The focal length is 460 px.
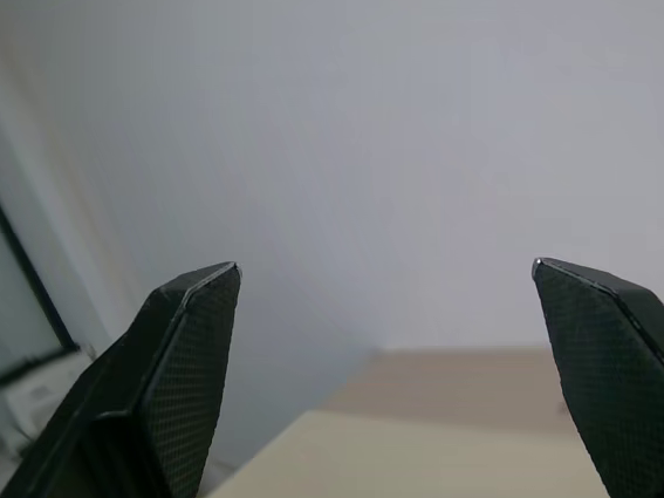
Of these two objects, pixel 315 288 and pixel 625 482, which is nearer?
pixel 625 482

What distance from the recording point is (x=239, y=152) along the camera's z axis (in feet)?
2.780

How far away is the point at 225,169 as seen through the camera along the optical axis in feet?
2.885

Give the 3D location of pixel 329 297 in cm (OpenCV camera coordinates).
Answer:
(-0.4, 8.7, 84.1)

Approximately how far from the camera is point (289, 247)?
2.799 feet

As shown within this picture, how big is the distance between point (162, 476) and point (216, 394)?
2.3 centimetres

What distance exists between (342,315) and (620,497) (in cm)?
77.4

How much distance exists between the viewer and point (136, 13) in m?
0.869

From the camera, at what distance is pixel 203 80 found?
83.8cm

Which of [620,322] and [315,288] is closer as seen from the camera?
[620,322]

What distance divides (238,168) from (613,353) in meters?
0.836

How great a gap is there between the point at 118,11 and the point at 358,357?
2.648ft

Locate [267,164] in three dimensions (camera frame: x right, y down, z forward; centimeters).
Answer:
(-11.4, -14.9, 82.0)

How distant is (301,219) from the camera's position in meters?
0.818

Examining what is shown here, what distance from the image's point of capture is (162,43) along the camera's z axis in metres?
0.861

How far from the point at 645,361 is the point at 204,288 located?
0.224ft

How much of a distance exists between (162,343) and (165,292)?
0.013 meters

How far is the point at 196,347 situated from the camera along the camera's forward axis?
0.242 ft

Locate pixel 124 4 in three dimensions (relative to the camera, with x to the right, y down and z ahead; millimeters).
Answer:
(-393, -465, 877)

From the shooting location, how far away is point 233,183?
87.9 centimetres
